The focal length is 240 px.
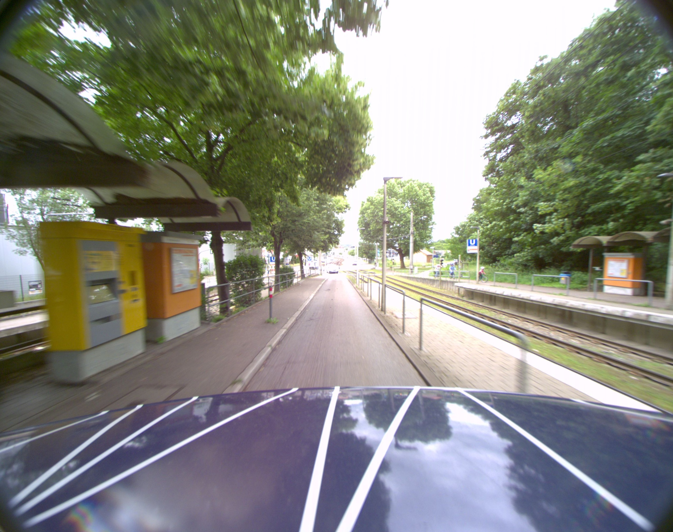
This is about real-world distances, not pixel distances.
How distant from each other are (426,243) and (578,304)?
43454mm

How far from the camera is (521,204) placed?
15.6 metres

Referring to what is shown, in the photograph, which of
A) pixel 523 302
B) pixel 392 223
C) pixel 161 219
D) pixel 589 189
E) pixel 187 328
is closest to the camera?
pixel 161 219

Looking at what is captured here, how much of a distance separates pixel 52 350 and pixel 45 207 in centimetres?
164

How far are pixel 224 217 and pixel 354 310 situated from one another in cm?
611

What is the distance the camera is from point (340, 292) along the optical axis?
15.8 metres

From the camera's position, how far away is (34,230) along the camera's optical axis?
740 inches

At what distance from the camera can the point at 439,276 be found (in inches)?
1028

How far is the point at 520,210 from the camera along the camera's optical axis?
17537 millimetres

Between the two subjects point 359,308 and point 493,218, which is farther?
point 493,218

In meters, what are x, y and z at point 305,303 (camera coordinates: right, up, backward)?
(-1.37, -1.49, -10.19)

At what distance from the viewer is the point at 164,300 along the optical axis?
4.24 m

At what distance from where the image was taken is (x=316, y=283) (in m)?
20.1

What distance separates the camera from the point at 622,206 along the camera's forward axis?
462 inches

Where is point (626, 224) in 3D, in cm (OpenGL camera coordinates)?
(1435, 221, -1175)

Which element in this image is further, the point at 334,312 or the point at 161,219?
the point at 334,312

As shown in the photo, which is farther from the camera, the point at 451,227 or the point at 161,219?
the point at 451,227

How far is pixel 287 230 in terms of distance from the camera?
45.6 ft

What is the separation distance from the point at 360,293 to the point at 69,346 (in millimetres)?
12528

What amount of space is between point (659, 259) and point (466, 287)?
9470mm

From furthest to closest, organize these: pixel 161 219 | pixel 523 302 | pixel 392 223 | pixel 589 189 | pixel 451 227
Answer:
pixel 392 223 > pixel 451 227 > pixel 589 189 > pixel 523 302 > pixel 161 219

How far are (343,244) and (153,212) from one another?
22.5 metres

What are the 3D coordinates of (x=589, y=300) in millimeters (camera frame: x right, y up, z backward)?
(11758, -1508, -11057)
